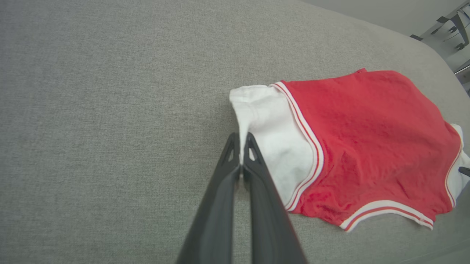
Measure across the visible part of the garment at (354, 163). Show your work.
Real size ≈ 18.6 cm
Edges: (342, 76), (363, 219)
Size in pixels = sqrt((363 - 342)^2 + (219 - 76)^2) = 145 px
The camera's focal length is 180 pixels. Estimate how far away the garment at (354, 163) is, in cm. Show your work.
Depth = focal length * real size / size in pixels = 180 * 18.6 / 145 = 23.1 cm
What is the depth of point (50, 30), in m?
0.20
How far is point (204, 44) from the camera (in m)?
0.24
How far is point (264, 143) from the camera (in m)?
0.14
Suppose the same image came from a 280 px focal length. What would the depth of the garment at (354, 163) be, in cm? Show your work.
Depth = focal length * real size / size in pixels = 280 * 18.6 / 145 = 35.9 cm
